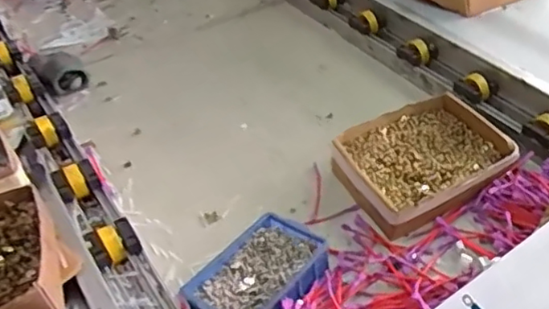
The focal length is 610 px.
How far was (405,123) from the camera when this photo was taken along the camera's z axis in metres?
0.91

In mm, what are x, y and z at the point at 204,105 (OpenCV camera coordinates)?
(-115, -86, 1133)

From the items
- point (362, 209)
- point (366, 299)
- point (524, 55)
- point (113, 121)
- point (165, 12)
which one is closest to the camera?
point (366, 299)

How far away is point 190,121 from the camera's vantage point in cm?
110.0

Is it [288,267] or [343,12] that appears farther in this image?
[343,12]

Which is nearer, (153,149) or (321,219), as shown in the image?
(321,219)

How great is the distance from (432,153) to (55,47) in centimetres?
85.8

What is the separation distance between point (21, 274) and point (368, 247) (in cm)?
37.1

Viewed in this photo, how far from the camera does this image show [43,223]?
0.75 meters

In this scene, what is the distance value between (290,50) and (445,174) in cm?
51.9

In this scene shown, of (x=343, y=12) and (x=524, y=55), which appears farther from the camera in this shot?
(x=343, y=12)

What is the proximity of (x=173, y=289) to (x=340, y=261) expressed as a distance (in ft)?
0.66

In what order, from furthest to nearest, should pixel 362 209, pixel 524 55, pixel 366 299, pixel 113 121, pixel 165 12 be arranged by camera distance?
pixel 165 12, pixel 113 121, pixel 524 55, pixel 362 209, pixel 366 299

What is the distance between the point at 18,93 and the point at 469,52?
74.5 cm

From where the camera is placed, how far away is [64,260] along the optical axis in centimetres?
74.1

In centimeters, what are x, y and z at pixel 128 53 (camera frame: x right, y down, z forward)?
(-27.6, -20.0, 130.6)

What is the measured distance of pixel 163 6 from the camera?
1462 mm

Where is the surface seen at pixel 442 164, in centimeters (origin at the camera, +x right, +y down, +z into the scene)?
(23.3, 1.5, 83.3)

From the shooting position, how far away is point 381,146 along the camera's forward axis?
887 mm

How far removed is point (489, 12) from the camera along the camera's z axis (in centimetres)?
104.0

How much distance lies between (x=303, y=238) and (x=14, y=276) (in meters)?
0.29

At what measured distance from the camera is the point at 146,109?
1.16m

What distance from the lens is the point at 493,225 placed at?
747mm
